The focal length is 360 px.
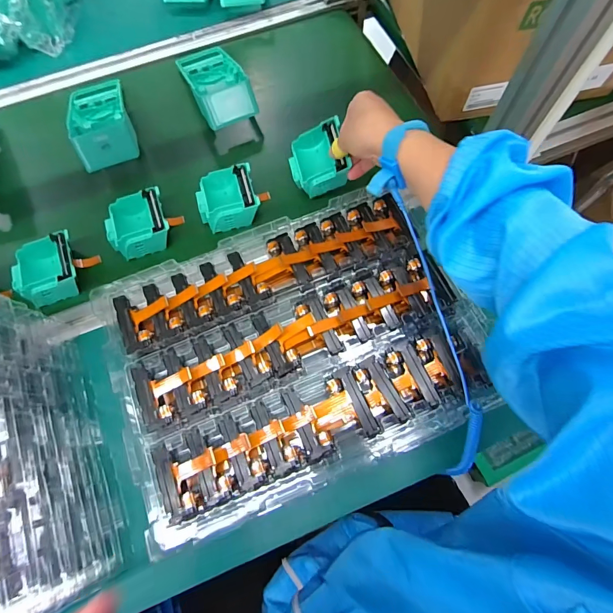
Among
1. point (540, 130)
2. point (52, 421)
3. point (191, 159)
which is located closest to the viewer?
point (52, 421)

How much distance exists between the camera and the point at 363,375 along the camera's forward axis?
1.168 feet

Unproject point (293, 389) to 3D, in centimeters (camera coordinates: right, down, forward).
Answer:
(-1.3, 8.3, 35.5)

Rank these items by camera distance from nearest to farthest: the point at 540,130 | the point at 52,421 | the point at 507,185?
the point at 507,185
the point at 52,421
the point at 540,130

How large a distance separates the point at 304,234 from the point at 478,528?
1.057 feet

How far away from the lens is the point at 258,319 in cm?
38.3

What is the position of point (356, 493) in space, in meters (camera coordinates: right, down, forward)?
(0.060, 0.228, 0.437)

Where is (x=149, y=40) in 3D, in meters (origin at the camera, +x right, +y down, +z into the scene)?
(-0.294, -0.496, 0.675)

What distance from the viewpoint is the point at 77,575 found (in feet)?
0.949

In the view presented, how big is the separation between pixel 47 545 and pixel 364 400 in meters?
0.281

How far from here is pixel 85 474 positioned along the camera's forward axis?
35.1 cm

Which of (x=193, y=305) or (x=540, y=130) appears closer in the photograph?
(x=193, y=305)

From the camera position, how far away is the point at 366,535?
0.335 meters

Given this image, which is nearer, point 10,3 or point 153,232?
point 153,232

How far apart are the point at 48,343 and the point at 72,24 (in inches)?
25.43

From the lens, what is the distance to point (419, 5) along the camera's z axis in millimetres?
586

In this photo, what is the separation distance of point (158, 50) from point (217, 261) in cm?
48.2

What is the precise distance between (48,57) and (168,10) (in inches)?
9.34

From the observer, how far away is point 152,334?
38.0 cm

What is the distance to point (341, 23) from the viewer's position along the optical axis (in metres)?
0.670

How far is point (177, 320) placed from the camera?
38.3 centimetres

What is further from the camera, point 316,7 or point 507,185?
point 316,7

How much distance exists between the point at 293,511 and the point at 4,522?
0.280 m
